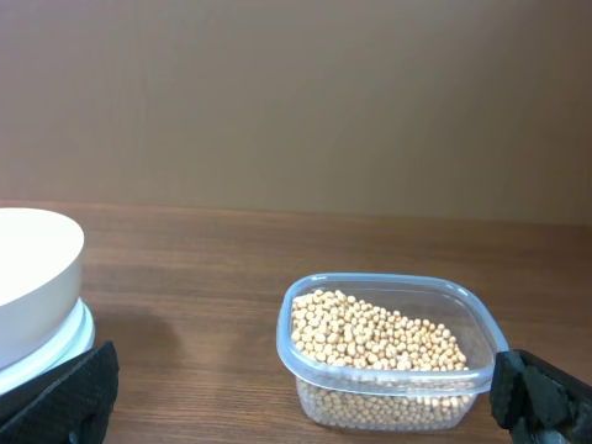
Q1. Could you tell me how far apart the spot at pixel (80, 363) and the spot at pixel (28, 317) really are? Use a full sentence.
A1. Taking depth into account, the spot at pixel (80, 363) and the spot at pixel (28, 317) are 232 millimeters apart.

Q2. The spot at pixel (317, 96) or the spot at pixel (80, 363), which one's closer? Use a full sentence.
A2. Of the spot at pixel (80, 363) and the spot at pixel (317, 96), nearest the camera position is the spot at pixel (80, 363).

Q3. Camera-wise, the spot at pixel (28, 317) or the spot at pixel (254, 391), which is closer? Use a full sentence.
A3. In the comparison between the spot at pixel (28, 317) and the spot at pixel (254, 391), the closer to the camera is the spot at pixel (28, 317).

Q4. At what distance from the camera does the spot at pixel (374, 42) appear? Use a full sentence.
A4. The spot at pixel (374, 42) sits 530 millimeters from the camera.

